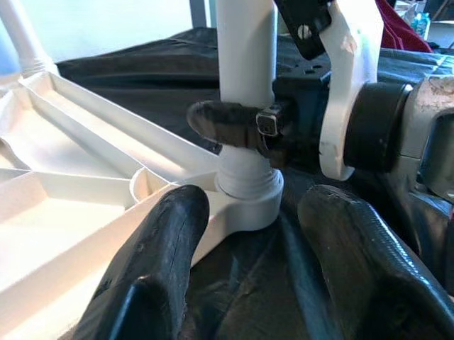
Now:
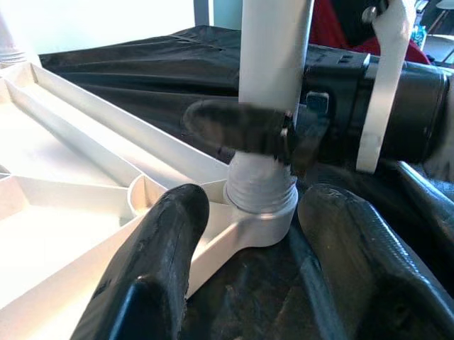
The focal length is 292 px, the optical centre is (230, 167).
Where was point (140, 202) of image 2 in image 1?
[142, 191]
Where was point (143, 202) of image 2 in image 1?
[144, 191]
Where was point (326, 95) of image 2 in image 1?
moved
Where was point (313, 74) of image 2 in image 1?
moved
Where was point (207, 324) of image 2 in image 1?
[205, 293]
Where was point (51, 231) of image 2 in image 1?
[67, 219]
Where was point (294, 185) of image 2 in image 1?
[281, 169]
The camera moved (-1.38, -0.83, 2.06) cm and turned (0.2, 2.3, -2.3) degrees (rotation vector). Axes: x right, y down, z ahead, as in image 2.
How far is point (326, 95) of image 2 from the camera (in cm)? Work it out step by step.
In image 1: it moved, so can't triangulate
Depth ≈ 14.5 cm
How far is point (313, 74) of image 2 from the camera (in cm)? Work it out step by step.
In image 1: it moved, so can't triangulate
Depth ≈ 14.8 cm
